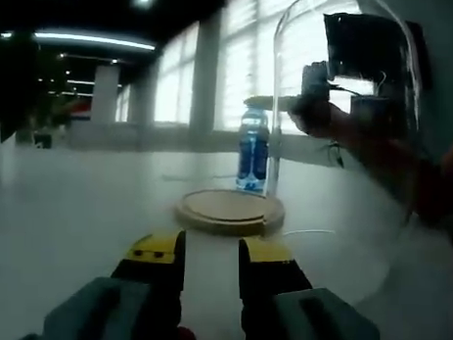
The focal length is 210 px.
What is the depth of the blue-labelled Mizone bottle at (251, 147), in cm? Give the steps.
Physical span ≈ 6.8 cm
Opposite edges: (238, 146), (268, 149)
Apparent span = sqrt((268 - 238)^2 + (149 - 146)^2) = 30 px
Distance from the camera = focal length * physical span / apparent span = 210 * 6.8 / 30 = 47.6 cm
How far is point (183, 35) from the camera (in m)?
3.74
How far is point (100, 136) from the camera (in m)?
1.00
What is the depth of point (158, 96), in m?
4.62
